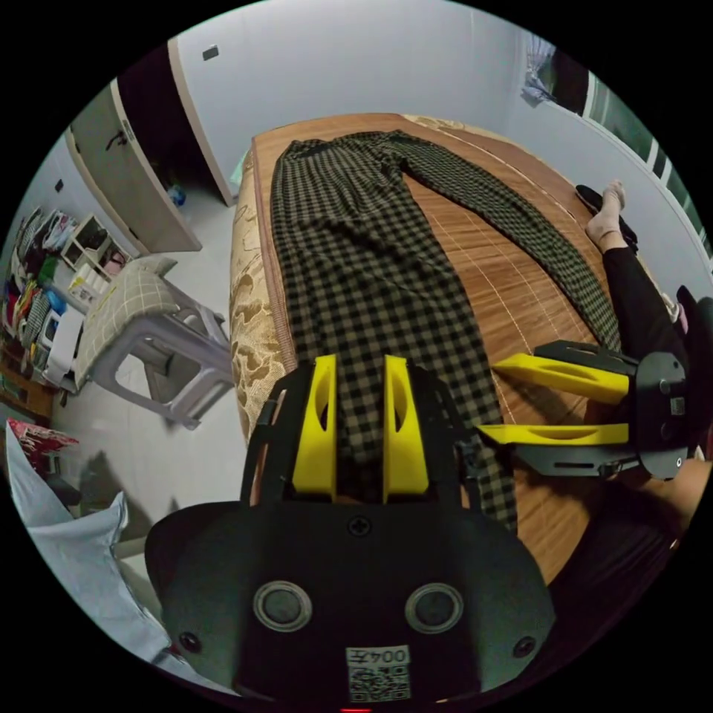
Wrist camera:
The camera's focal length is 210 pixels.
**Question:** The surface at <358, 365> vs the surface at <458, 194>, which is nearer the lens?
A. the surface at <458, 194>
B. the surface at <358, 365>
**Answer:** B

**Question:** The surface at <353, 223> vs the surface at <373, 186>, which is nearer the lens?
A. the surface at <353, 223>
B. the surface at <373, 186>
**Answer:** A

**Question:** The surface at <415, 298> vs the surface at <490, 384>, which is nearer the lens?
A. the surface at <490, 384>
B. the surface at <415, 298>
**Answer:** A

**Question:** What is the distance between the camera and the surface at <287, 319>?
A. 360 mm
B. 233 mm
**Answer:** B

